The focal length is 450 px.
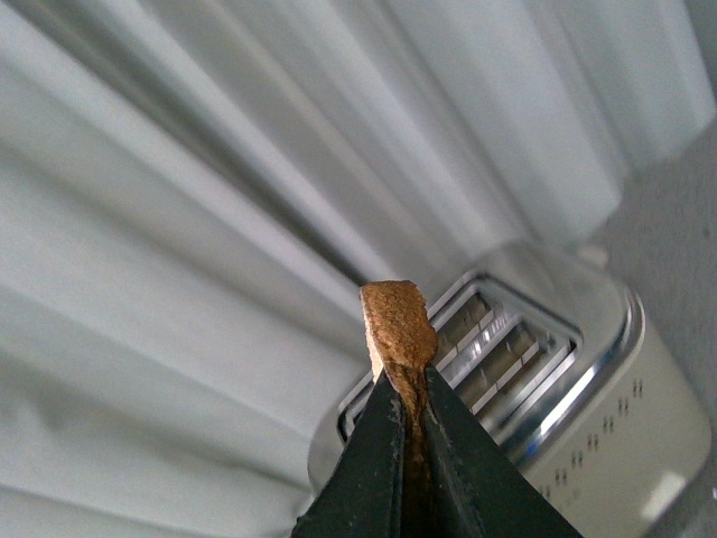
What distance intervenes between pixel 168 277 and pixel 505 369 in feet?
0.917

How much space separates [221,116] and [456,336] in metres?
0.269

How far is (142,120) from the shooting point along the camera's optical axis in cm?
34.8

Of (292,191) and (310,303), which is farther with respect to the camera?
(310,303)

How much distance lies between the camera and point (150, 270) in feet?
1.224

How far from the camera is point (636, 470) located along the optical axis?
0.889ft

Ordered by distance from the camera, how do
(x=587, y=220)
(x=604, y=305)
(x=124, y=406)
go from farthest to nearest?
(x=587, y=220)
(x=124, y=406)
(x=604, y=305)

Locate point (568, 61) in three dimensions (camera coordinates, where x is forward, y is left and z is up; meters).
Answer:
(0.440, -0.209, 0.213)

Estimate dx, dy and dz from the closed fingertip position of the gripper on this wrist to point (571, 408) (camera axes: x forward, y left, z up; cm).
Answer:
(14.1, -10.8, -5.1)

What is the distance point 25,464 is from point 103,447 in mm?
58

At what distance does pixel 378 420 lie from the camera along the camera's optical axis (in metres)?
0.077

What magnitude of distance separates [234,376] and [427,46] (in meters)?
0.375

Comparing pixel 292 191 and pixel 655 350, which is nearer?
pixel 655 350

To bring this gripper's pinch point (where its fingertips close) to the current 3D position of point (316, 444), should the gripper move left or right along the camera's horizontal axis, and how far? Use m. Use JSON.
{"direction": "left", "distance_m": 0.046}

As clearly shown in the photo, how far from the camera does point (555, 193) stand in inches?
20.70

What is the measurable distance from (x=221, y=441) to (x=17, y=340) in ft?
0.720

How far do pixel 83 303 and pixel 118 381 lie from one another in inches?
3.94

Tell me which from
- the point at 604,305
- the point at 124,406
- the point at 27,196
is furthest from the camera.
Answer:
the point at 124,406

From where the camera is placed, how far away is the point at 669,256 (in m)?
0.463

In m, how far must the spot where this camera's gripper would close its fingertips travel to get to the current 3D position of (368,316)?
0.014

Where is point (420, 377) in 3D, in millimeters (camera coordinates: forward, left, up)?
(90, -13, -21)

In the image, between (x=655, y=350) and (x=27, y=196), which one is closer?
(x=655, y=350)

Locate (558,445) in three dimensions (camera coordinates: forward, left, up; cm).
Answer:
(23.5, -10.6, -9.1)

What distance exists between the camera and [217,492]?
0.467 m

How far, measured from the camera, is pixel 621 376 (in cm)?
23.8

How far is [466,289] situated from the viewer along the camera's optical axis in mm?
376

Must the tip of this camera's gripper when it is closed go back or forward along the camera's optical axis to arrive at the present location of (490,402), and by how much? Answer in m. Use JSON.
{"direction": "forward", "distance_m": 0.186}
